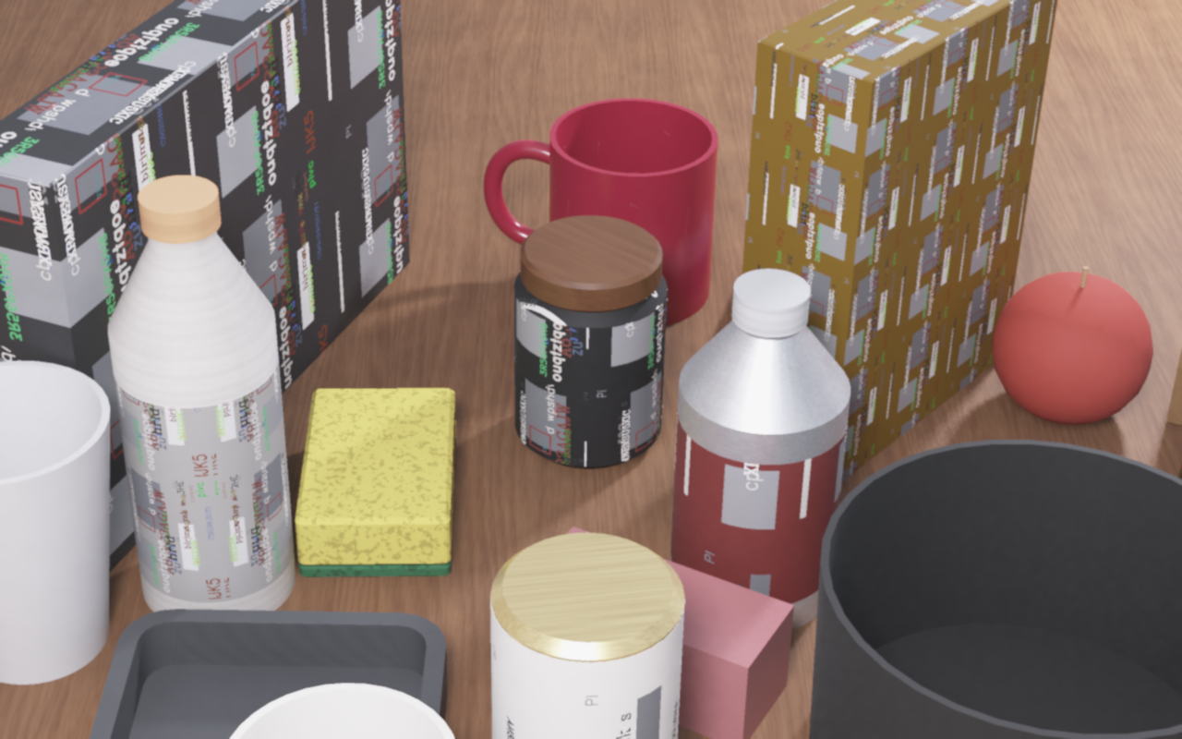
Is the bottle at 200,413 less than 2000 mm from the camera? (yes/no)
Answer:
Yes.
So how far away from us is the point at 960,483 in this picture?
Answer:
Approximately 833 mm.
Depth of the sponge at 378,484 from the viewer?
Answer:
Approximately 902 mm.
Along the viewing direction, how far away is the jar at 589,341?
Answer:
Approximately 920 mm.
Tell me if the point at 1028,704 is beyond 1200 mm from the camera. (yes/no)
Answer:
No.
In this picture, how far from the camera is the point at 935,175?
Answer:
Approximately 915 mm.
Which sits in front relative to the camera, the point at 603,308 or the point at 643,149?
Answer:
The point at 603,308.
